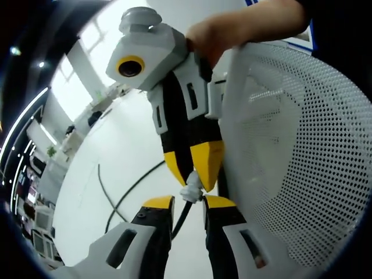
1. Which would the camera see as farther away: the spot at (145,43) or the spot at (182,192)?
The spot at (182,192).
2. From the camera's point of view, is the spot at (214,92) or the spot at (103,91) farther away?
The spot at (103,91).
3. What's the distance between the spot at (110,96) and the spot at (103,91)? Don't use digits.
Twenty inches.
4. Is the spot at (110,96) at less than 30 inches from the camera? Write 1 for yes and 0 for no.
0
5. I need to know: is the spot at (124,163) nearer the camera than the spot at (192,98) is? Write 1 for yes and 0 for no.
0
6. What distance separates the spot at (145,43) from the spot at (214,92)? Don't use digits.
Three inches.
